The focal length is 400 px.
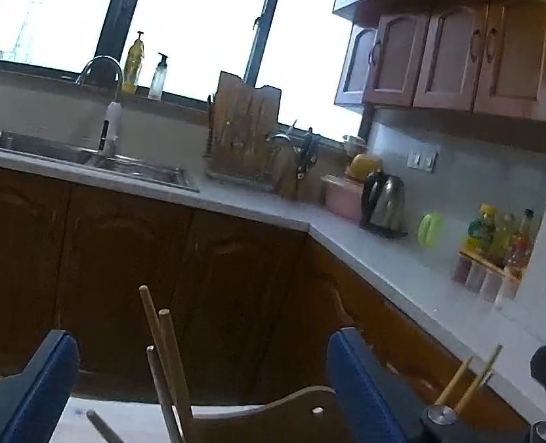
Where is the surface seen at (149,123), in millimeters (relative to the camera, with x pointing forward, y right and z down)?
(1434, -449, -365)

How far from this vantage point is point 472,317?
70.7 cm

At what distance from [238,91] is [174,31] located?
351 millimetres

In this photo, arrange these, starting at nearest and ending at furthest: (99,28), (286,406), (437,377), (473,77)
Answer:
(286,406)
(437,377)
(473,77)
(99,28)

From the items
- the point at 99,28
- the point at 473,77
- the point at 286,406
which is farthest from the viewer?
the point at 99,28

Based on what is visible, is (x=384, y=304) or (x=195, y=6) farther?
(x=195, y=6)

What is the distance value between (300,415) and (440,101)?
1098mm

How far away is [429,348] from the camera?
65.7 centimetres

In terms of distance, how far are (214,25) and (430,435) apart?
162.7cm

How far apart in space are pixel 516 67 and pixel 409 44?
1.662 ft

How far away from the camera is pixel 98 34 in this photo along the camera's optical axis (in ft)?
4.437

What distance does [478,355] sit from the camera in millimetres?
529

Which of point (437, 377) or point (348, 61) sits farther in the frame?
point (348, 61)

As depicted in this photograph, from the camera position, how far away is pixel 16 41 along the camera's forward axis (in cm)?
125.8

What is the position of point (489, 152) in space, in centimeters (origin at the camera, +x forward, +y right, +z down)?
(121.2, 72.5, -22.1)

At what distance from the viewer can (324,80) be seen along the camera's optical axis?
5.351 ft

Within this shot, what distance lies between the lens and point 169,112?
144.9cm

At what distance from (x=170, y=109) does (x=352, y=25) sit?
2.839 ft

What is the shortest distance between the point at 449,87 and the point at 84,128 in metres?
1.227

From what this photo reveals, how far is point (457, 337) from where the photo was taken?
0.587 meters

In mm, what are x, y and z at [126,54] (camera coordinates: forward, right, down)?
(1383, -530, -635)

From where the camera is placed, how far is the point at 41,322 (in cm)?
101.9
